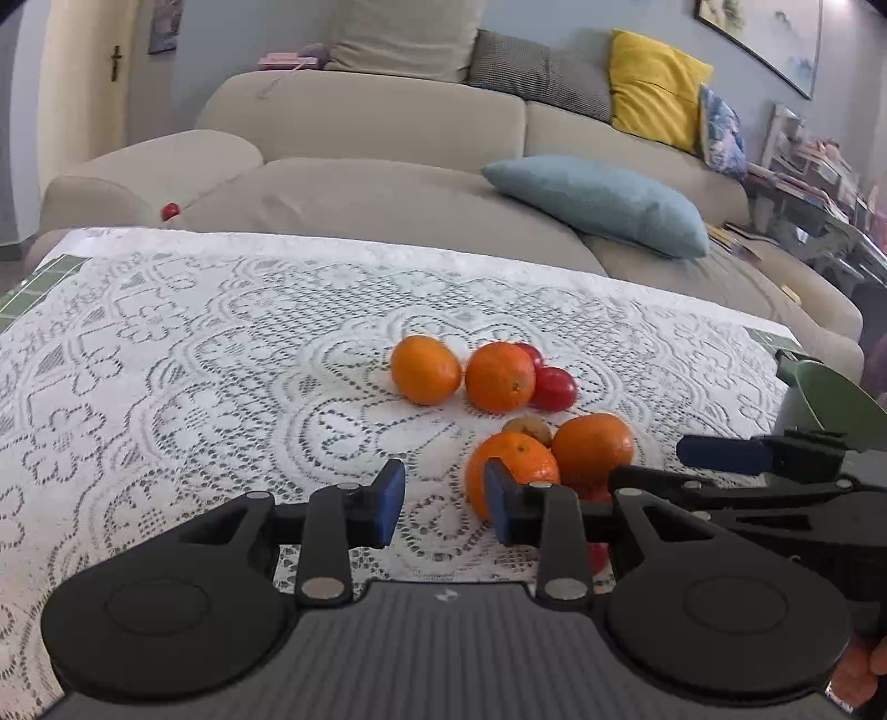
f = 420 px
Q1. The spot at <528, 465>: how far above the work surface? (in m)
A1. approx. 0.036 m

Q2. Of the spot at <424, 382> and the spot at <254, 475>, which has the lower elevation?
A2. the spot at <254, 475>

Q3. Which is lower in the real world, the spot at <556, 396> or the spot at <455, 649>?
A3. the spot at <556, 396>

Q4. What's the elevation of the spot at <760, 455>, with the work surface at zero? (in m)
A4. approx. 0.069 m

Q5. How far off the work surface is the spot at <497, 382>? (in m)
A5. approx. 0.028 m

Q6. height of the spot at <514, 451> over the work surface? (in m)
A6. approx. 0.037 m

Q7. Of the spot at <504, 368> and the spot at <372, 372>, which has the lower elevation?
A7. the spot at <372, 372>

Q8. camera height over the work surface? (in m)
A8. approx. 0.169 m

